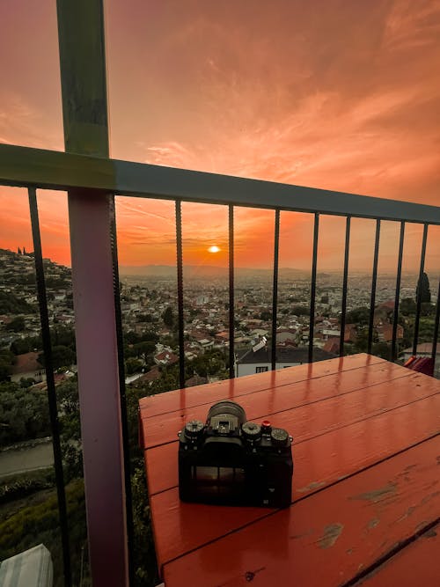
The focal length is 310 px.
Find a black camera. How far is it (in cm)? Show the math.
Pixel: (234, 460)
Edge pixels: (179, 445), (291, 475)
Apparent size = sqrt((291 - 179)^2 + (475 - 445)^2) = 116 px
True size ≈ 14.3 cm
Distance = focal length * true size / apparent size = 310 * 14.3 / 116 = 38.2 cm
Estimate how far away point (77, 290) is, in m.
0.529
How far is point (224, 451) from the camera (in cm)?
37.3
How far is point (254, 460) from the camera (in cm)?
37.0
